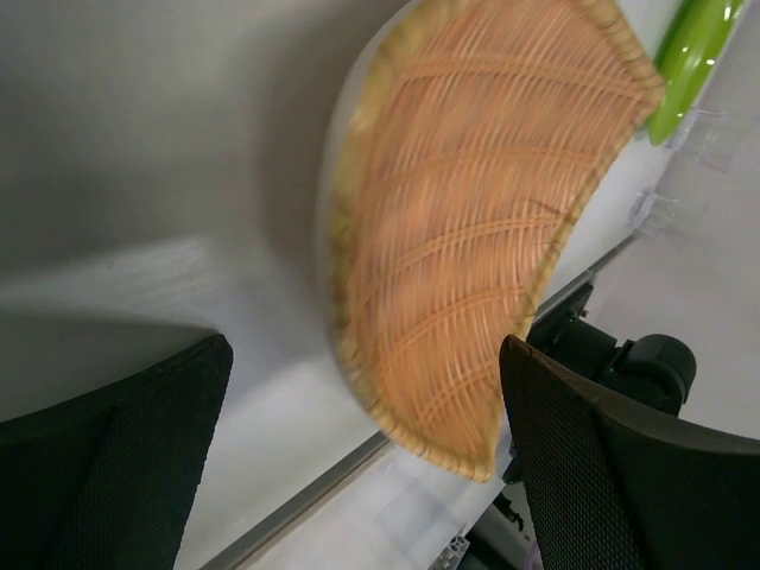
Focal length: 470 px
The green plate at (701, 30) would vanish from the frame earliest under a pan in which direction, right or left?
left
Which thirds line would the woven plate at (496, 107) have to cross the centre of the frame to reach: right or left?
left
